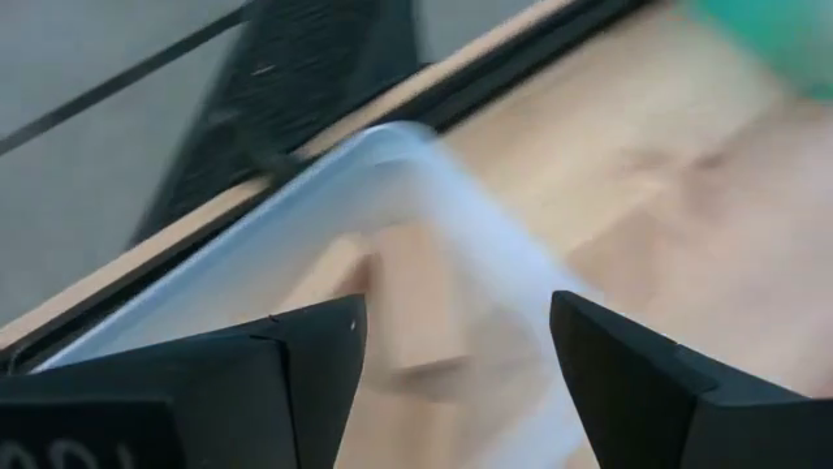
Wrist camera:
Operator check: the tan block seen at 414,293 left or right of TCP? Left, that's it.
What forward advance puts the fingertips level with the tan block seen at 414,293, in centimeters? Still 6.1 cm.
